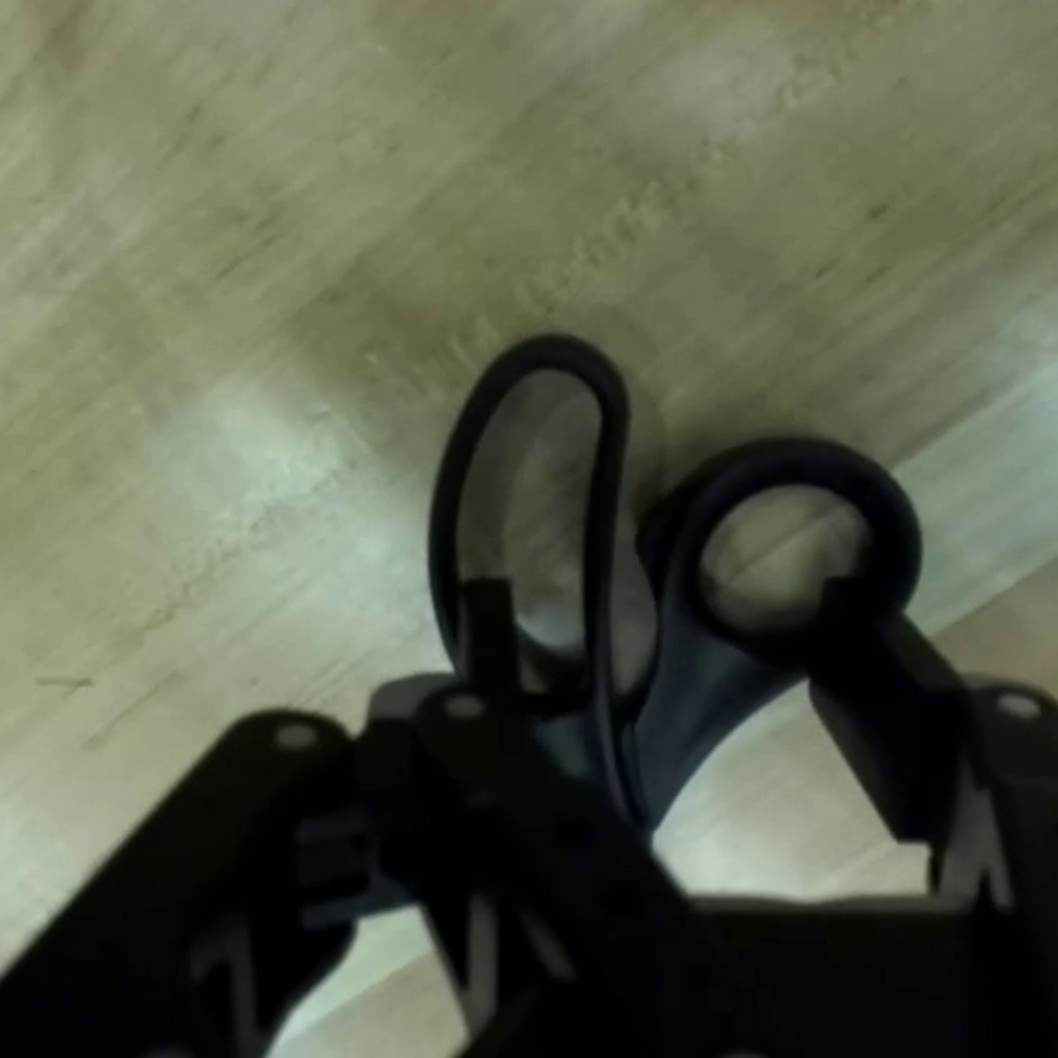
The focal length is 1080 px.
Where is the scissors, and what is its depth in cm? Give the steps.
Position in the image: (628, 736)
Endpoints: (470, 395), (797, 683)
Apparent span = sqrt((797 - 470)**2 + (683 - 395)**2) = 436 px
Physical span ~ 7.1 cm
Depth = focal length * physical span / apparent span = 1080 * 7.1 / 436 = 17.6 cm
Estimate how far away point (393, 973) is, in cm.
21.1
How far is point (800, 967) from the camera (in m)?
0.087
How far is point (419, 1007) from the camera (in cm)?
21.2
